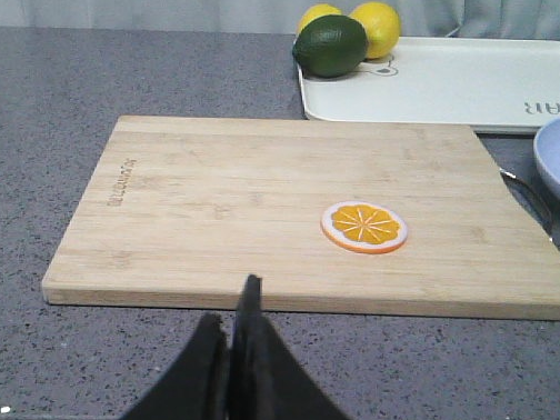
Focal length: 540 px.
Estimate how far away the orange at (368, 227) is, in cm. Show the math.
Actual span: about 5.7 cm
Endpoints: (321, 219), (405, 235)
Span in the image = sqrt((405 - 321)^2 + (235 - 219)^2) = 86 px
Distance = focal length * actual span / span in the image = 540 * 5.7 / 86 = 35.8 cm
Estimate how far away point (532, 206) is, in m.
0.425
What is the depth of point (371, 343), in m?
0.315
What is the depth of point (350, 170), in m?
0.442
